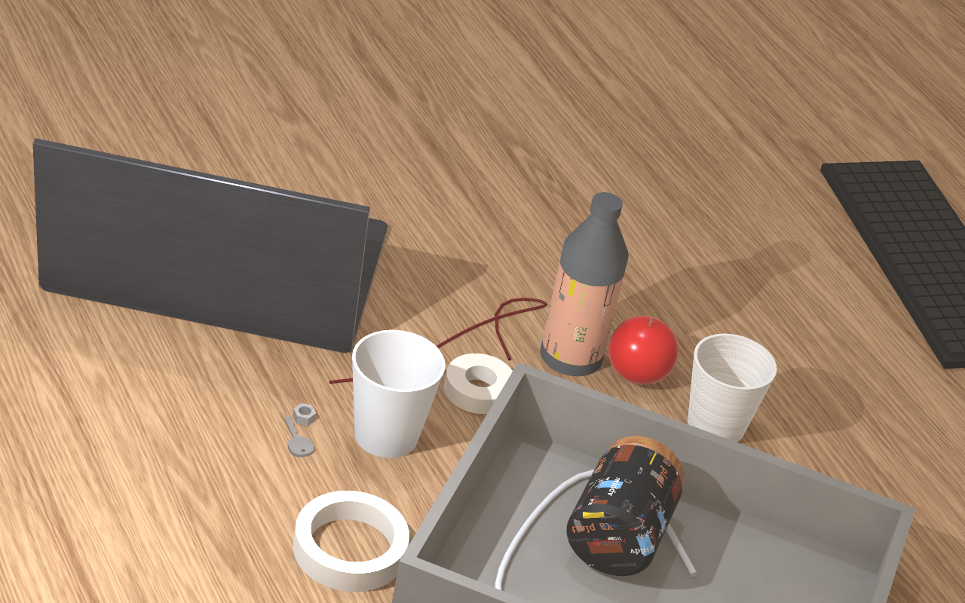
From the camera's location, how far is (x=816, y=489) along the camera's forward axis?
1.952 metres

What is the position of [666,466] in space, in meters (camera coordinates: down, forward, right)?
(0.153, 1.919, 0.170)

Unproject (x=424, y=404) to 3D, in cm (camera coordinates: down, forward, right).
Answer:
(9.7, 194.9, -5.4)

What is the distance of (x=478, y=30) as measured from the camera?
2.615 m

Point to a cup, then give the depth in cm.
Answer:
(728, 384), 210.2 cm

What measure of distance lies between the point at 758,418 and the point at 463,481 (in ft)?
1.253

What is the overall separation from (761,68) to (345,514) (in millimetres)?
1007

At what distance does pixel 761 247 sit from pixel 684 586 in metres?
0.556

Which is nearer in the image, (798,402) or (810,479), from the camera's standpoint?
(810,479)

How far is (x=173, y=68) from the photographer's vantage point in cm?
244.7

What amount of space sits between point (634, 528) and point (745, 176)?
71.2cm

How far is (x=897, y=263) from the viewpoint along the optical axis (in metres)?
2.335

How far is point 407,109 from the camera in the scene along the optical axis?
245.4 centimetres

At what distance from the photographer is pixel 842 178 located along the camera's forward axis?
2.450m

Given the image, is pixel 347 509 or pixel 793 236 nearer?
pixel 347 509

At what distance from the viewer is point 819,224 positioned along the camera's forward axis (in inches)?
94.45

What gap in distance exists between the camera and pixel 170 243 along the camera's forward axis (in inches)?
79.52
